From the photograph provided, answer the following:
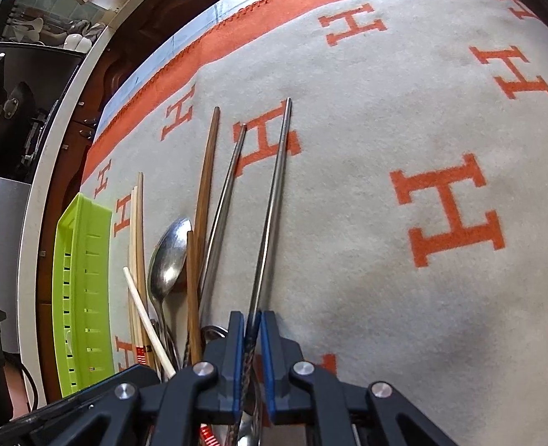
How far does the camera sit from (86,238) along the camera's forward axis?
21.6cm

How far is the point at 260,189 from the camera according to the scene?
0.479 ft

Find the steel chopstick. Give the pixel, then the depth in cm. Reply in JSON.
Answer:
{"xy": [271, 215], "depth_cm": 13.5}

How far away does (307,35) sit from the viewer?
6.19 inches

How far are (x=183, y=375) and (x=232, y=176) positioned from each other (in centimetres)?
12.0

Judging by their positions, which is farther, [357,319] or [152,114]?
[152,114]

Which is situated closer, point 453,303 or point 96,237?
point 453,303

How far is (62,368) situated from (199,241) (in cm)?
29.2

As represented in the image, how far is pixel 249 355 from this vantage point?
0.364ft

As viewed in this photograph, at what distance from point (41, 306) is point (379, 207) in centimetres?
53.2

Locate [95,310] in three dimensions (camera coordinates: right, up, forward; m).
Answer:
(-0.182, -0.086, 0.203)

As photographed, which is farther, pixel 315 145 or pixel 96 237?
pixel 96 237

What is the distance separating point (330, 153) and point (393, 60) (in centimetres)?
7.7

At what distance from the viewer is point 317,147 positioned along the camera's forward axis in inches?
5.23

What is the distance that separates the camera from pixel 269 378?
2.76 inches

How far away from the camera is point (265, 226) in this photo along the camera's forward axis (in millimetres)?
135

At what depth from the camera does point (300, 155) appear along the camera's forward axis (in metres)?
0.138

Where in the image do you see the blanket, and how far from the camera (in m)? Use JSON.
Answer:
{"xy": [396, 278], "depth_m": 0.098}

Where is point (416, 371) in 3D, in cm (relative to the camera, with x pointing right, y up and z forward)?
(6.2, -5.9, 8.2)
